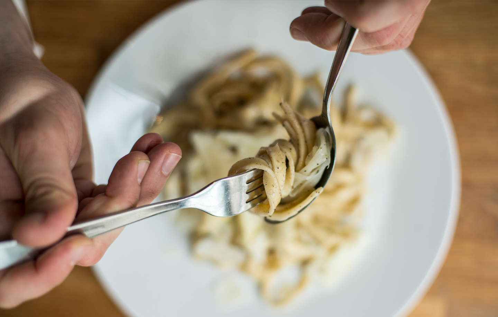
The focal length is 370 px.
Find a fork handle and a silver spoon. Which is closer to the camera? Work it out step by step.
Fork handle: at (125, 218), depth: about 19.7 cm
Silver spoon: at (325, 106), depth: about 24.6 cm
Compare the depths: 19.7 < 24.6
Answer: fork handle
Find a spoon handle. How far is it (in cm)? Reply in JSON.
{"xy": [338, 64], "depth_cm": 23.3}
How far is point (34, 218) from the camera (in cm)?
17.8
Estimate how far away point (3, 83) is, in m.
0.244
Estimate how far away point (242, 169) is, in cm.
23.2
